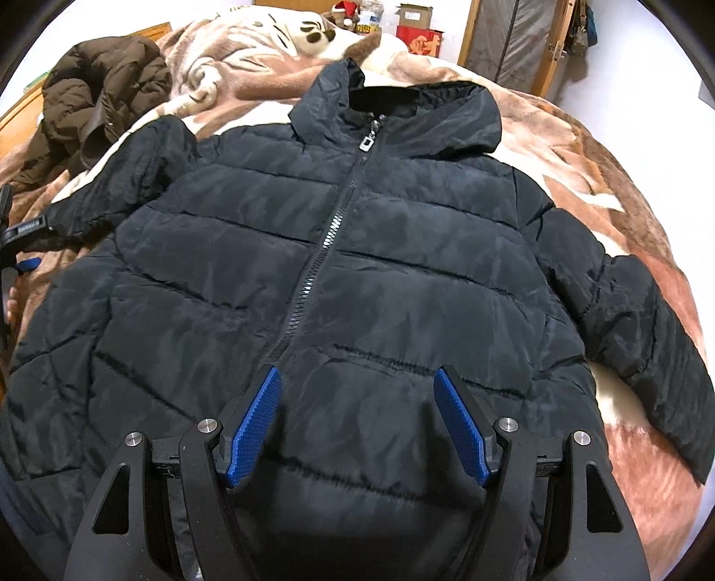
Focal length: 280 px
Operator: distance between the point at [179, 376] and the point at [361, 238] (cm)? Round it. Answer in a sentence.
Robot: The distance of the point at [179, 376] from the point at [361, 238] is about 17 centimeters.
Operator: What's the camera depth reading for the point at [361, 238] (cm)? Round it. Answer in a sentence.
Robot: The estimated depth of the point at [361, 238] from the camera is 21 centimeters.
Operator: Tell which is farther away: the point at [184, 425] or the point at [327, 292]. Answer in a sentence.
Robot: Measured from the camera, the farther of the point at [184, 425] and the point at [327, 292] is the point at [327, 292].
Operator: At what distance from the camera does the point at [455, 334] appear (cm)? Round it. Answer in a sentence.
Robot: Along the camera's viewing axis, the point at [455, 334] is 17 centimeters out.
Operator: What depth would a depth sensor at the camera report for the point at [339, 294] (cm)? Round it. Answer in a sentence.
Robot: Relative to the camera, the point at [339, 294] sits at a depth of 18 centimeters.
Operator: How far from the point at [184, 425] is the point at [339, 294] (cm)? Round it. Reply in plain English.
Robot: Straight-line distance, the point at [339, 294] to the point at [184, 425]: 13 centimeters.
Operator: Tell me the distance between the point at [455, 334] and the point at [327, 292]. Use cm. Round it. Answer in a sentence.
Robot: A string stretched from the point at [455, 334] to the point at [327, 292] would measure 9 centimeters.
